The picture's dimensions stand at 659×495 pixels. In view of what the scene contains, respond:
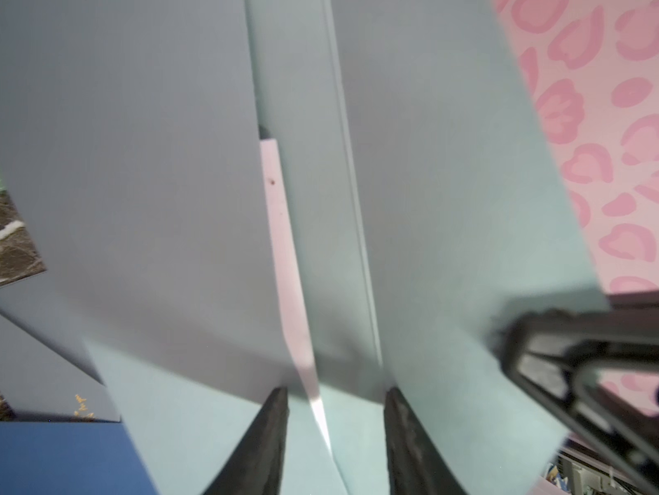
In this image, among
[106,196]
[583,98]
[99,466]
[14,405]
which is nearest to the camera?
[106,196]

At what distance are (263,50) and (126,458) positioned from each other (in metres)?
0.335

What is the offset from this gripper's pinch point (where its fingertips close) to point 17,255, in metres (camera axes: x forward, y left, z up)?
(0.119, 0.238, 0.045)

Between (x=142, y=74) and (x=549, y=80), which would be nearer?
(x=142, y=74)

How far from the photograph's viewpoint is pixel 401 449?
75 millimetres

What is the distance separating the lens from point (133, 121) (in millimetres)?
77

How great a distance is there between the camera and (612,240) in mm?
429

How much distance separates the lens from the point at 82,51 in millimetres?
74

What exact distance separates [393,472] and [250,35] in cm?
11.4

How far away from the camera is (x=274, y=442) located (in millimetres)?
76

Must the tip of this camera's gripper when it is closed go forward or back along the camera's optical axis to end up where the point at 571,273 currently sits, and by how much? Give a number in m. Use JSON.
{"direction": "back", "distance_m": 0.043}

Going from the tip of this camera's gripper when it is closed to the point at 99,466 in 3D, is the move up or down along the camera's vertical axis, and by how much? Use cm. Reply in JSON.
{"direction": "down", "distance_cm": 12.6}

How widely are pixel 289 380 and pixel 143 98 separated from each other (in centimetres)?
8.5

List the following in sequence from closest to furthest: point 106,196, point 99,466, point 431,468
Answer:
1. point 431,468
2. point 106,196
3. point 99,466

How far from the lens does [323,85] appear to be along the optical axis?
0.061 meters

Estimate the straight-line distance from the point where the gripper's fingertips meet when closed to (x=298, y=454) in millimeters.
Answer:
21

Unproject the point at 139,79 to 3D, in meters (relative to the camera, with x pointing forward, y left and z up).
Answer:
(0.074, 0.050, 0.041)

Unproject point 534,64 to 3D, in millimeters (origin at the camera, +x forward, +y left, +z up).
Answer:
(421, -319, 267)

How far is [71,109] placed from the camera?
0.078m

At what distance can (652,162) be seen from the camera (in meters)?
0.366

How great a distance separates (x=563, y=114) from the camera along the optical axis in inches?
16.46

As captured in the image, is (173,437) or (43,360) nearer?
(173,437)

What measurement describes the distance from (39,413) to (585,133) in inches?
27.67

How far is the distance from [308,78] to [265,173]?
0.074 ft

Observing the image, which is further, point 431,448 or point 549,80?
point 549,80

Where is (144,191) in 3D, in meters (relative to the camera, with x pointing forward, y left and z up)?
(0.081, 0.053, 0.015)

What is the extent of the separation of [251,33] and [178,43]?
0.069 ft
